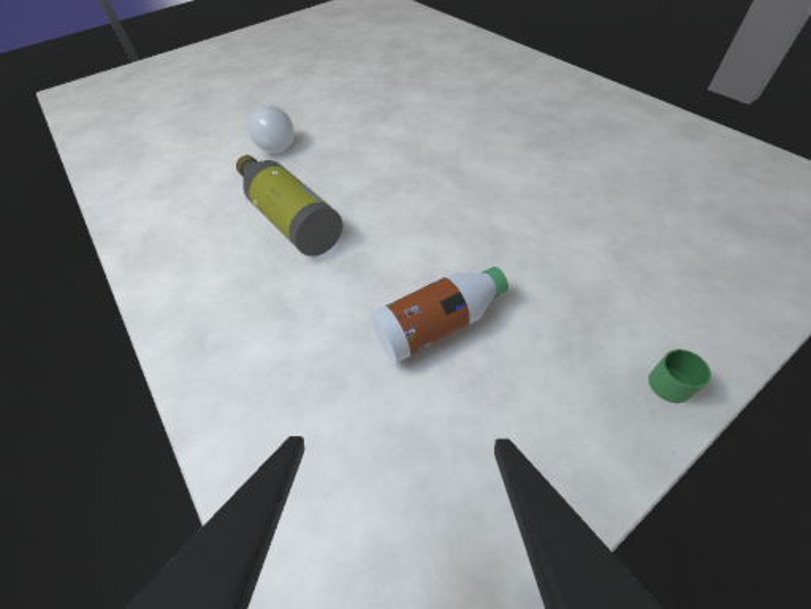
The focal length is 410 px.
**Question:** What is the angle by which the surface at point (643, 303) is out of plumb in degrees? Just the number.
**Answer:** 90

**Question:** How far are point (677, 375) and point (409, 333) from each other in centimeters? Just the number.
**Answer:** 24.9

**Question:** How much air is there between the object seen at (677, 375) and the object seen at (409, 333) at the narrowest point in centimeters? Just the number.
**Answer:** 14.8

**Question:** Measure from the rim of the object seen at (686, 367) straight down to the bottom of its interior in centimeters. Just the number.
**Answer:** 2.9

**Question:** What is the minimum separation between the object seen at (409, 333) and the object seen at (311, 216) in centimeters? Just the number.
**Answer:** 13.3

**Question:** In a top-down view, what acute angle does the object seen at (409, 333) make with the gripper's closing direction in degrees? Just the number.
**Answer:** 30

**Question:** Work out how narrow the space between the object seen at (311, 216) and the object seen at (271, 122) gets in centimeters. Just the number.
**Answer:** 4.4

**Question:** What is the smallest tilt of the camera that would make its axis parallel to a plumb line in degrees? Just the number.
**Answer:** 37

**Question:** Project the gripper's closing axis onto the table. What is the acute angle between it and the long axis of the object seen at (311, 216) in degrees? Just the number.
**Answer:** 49

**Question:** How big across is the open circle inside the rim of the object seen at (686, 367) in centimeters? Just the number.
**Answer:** 3.4

